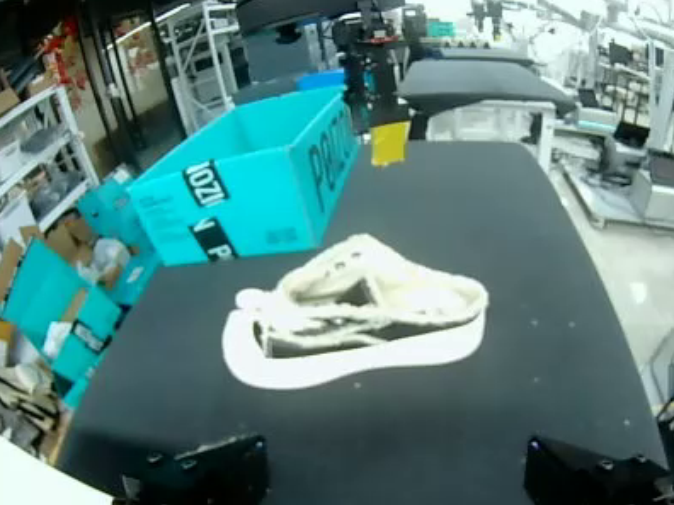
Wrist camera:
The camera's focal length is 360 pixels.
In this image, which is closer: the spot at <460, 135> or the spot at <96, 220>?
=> the spot at <96, 220>
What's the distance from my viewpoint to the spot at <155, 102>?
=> ~3095 mm
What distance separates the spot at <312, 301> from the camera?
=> ~342 mm
